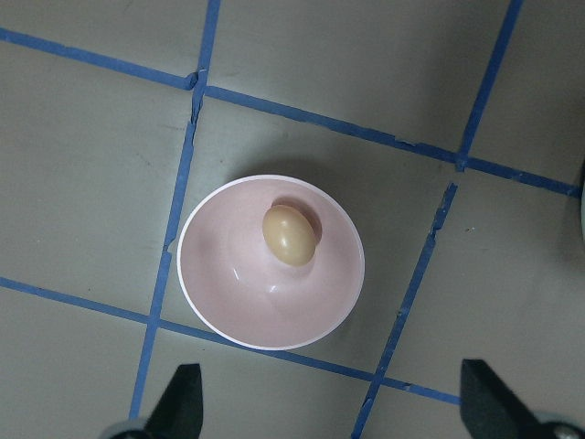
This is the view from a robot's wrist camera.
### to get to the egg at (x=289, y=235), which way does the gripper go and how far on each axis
Left: 0.019 m / up: 0.022 m / forward: 0.207 m

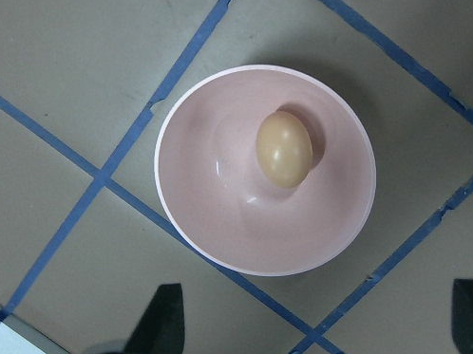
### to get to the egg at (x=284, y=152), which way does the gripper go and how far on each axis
Left: 0.010 m / up: 0.027 m / forward: 0.165 m

